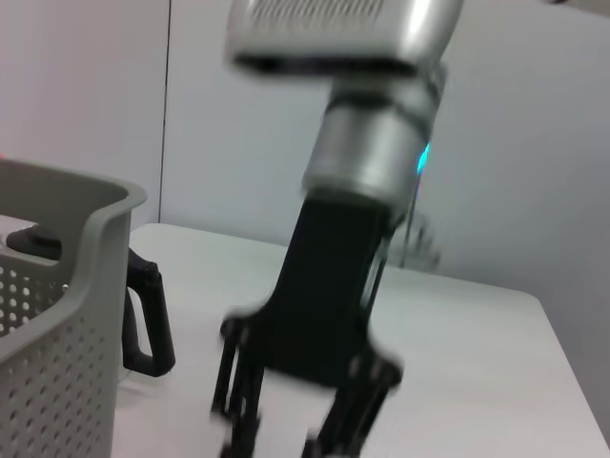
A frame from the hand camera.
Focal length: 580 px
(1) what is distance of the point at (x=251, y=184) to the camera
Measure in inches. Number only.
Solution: 34.6
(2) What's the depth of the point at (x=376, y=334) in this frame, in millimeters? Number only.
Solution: 630
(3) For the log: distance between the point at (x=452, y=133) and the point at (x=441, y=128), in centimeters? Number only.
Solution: 1.6
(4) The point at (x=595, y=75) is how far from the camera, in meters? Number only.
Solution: 0.754
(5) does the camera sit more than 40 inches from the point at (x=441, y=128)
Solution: No
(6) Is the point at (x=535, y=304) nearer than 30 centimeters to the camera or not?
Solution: No
